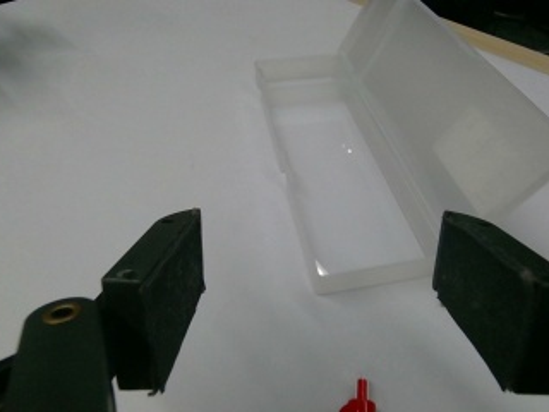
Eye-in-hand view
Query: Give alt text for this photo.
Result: An open gripper above a white surface with an open, translucent plastic case and a small item at the bottom edge.
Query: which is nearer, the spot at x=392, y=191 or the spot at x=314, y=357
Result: the spot at x=314, y=357
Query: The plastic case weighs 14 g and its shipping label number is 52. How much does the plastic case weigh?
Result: The plastic case weighs 14 g.
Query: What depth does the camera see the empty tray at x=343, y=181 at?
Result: about 25.0 cm
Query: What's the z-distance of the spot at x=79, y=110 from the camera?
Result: about 30.3 cm
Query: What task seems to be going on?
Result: The gripper seems to be about to pick something up, perhaps to put it in the open plastic case.
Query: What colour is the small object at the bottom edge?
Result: It is red.
